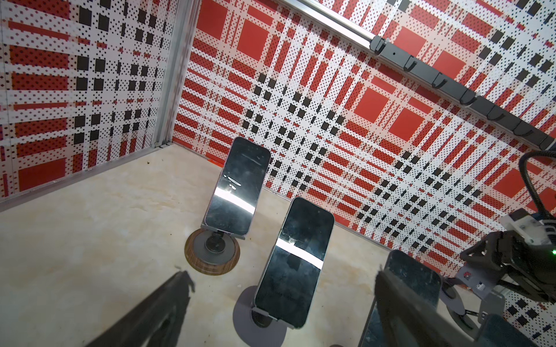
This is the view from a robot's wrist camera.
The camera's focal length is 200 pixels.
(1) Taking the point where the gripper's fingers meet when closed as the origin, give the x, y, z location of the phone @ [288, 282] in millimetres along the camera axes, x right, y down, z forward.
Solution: (10, 84, 158)
